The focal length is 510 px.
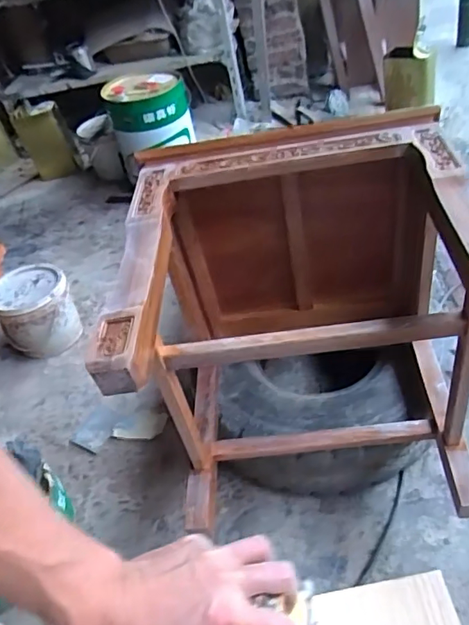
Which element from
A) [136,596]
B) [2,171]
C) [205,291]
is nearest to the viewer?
[136,596]

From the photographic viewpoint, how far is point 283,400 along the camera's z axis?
0.920 meters

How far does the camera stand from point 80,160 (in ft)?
6.810

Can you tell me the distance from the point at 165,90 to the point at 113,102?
0.547 ft

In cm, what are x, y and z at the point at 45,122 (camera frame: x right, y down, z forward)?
(-71.4, -71.7, 198.6)

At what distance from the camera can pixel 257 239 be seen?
90.1 centimetres

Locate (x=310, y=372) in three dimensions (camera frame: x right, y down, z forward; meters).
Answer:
(0.168, 0.132, 1.115)

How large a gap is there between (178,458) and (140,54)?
1632 millimetres

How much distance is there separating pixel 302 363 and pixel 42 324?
2.096ft

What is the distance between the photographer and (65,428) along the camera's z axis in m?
1.178

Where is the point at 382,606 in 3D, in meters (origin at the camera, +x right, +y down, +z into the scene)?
(0.130, 0.259, 0.442)

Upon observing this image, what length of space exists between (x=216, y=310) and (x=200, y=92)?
1439mm

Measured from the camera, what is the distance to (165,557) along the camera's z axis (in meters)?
0.363

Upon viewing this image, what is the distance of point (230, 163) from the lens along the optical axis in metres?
0.711

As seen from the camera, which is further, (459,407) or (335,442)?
(335,442)

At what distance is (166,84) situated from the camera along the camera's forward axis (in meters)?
1.607

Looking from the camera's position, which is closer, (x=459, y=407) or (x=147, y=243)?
(x=147, y=243)

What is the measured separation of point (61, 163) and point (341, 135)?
174.1 centimetres

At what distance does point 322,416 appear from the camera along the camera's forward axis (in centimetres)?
87.0

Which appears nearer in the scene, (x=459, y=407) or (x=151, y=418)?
(x=459, y=407)

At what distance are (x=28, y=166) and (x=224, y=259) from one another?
62.94 inches

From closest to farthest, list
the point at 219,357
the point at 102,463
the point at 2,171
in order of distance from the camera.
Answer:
the point at 219,357 < the point at 102,463 < the point at 2,171

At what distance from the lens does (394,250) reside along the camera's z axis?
0.862 metres
